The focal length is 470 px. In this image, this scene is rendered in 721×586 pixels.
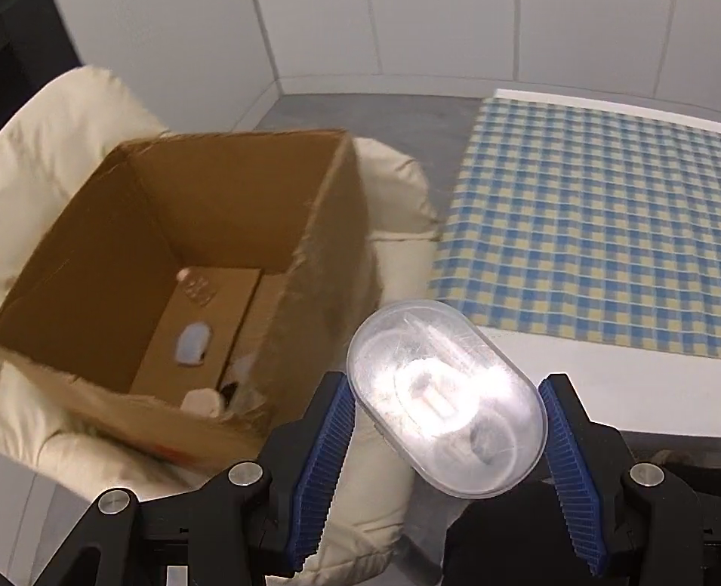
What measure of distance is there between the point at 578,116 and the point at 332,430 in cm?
69.5

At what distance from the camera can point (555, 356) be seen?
0.422m

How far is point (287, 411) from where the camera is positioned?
1.029ft

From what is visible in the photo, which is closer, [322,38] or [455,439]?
[455,439]

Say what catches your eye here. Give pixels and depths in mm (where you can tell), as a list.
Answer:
- open cardboard box [196,226]: 564 mm
- clear oval plastic container [445,400]

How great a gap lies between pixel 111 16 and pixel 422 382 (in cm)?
122.9

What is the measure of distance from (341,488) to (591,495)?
15.99 inches

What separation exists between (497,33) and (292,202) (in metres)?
1.138

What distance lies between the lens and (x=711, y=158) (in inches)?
20.83

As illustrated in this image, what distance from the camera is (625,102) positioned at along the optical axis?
1261 millimetres

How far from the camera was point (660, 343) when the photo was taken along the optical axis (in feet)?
1.311

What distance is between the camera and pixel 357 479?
1.447 feet

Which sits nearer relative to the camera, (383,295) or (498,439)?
(498,439)

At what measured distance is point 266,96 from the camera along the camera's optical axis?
1.629m

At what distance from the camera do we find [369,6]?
130.5 cm

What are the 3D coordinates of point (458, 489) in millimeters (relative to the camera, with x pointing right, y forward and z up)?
(24, 113, -52)

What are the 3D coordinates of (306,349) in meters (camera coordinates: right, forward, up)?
(-0.040, 0.339, -0.041)

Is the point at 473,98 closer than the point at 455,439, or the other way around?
the point at 455,439
